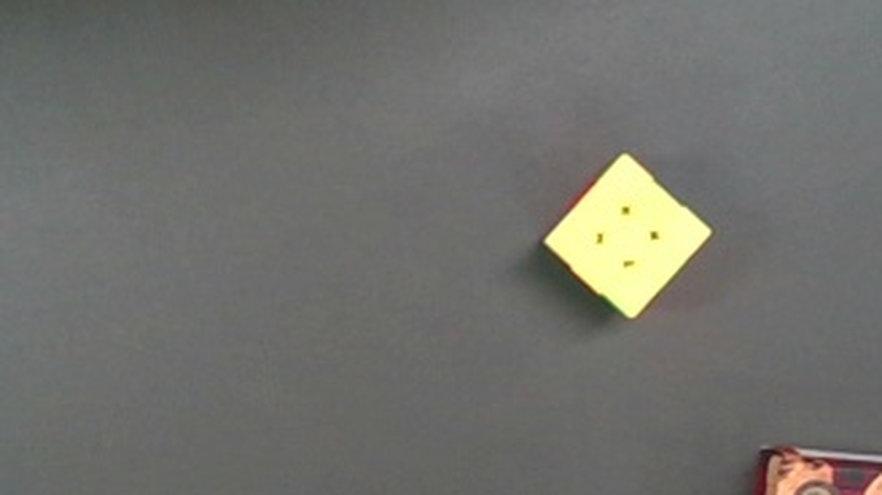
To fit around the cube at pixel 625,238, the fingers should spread 0.055 m.
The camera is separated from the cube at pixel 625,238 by 0.483 m.
